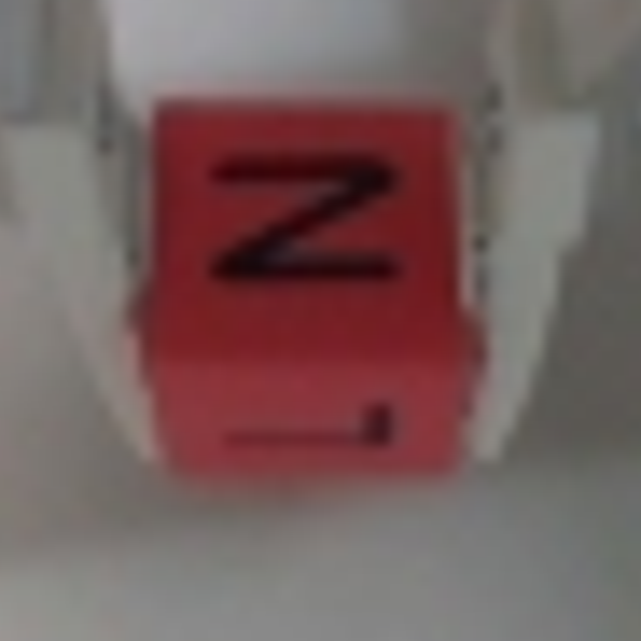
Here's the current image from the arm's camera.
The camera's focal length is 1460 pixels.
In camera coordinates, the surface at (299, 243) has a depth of 7 inches.
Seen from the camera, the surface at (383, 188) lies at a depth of 7 inches.
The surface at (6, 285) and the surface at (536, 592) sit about 4 inches from each other.
